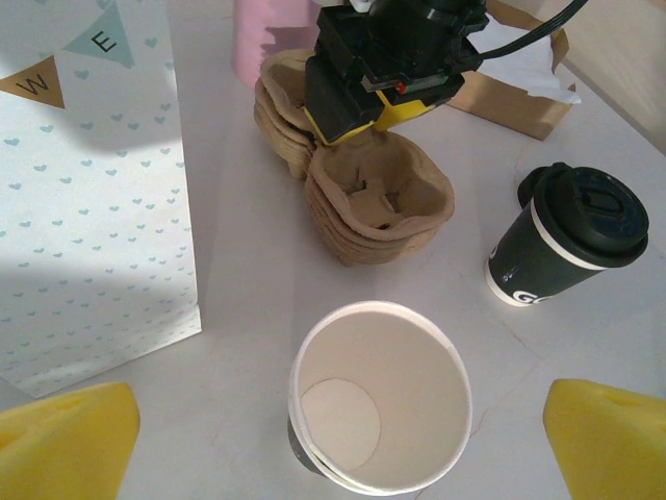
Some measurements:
point (341, 113) → the lidless cup near (380, 396) length (meters) ... 0.194
lens-to-lidless cup near (380, 396) distance (meters) ... 0.281
camera depth of point (440, 457) (meters) ... 0.189
point (41, 54) or point (130, 365) in front ... point (41, 54)
lens-to-coffee near (572, 234) distance (meters) ... 0.294
point (211, 63) distance to camera (meters) ... 0.478
